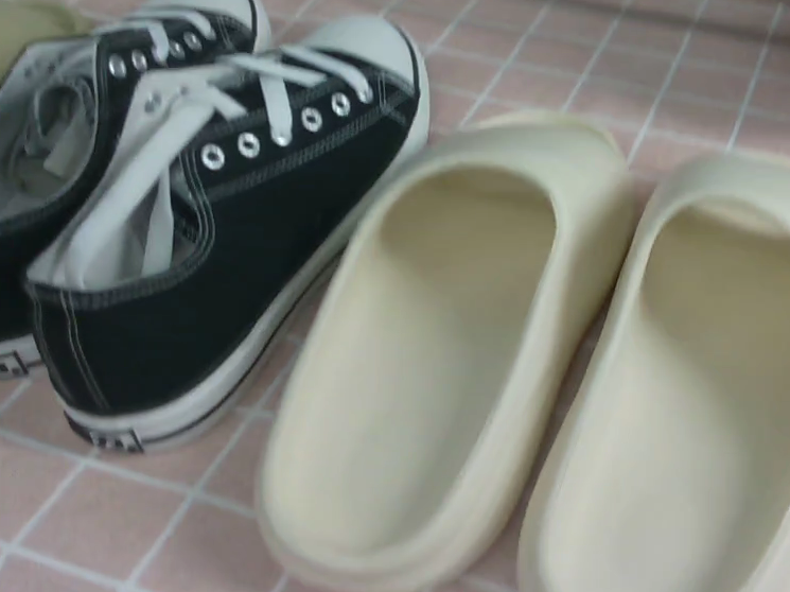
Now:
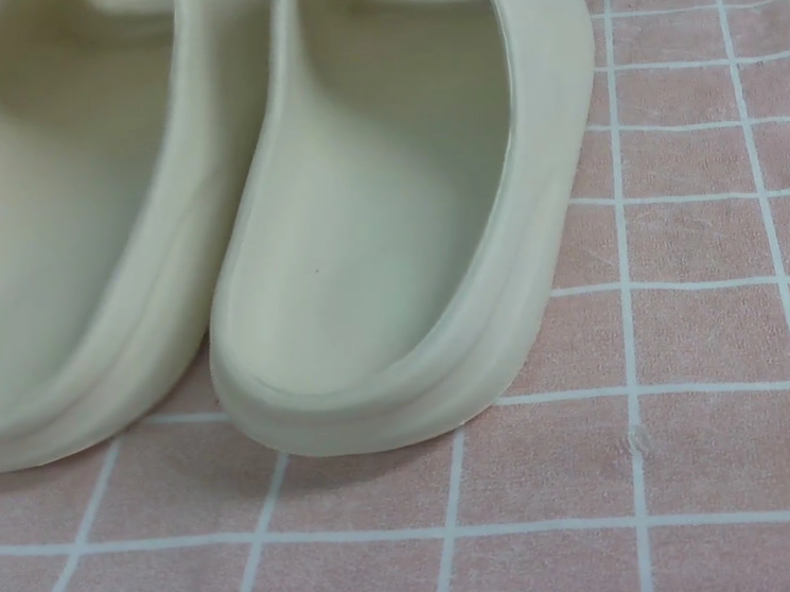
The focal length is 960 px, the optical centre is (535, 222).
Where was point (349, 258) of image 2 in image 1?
[647, 489]
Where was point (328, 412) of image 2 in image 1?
out of view
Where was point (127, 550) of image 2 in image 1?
out of view
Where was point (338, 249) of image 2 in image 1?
[639, 478]
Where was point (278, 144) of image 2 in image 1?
[614, 372]
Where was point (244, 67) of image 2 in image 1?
[593, 280]
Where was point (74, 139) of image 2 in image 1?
[433, 285]
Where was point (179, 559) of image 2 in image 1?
out of view
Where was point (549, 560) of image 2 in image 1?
out of view
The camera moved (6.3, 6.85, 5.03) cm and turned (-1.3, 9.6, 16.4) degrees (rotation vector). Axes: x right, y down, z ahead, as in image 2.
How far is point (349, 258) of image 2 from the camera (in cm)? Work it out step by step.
In image 1: (647, 489)
Lens distortion: small
Corrected for the turn = (647, 489) rotated by (1.3, -9.6, -16.4) degrees = (554, 444)
Disparity in x = 554 - 349 = 205 px
Pixels from centre = 554 - 535 = 19 px
Depth = (focal length * move right - pixels from centre * move ahead) / disparity = (960 * 6.3 - 19 * 5.03) / 205 = (6048 - 95.57) / 205 = 5952.43 / 205 = 29.0 cm
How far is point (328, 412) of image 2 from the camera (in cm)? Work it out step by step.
In image 1: out of view, so can't triangulate
Estimated depth ~ 24.5 cm
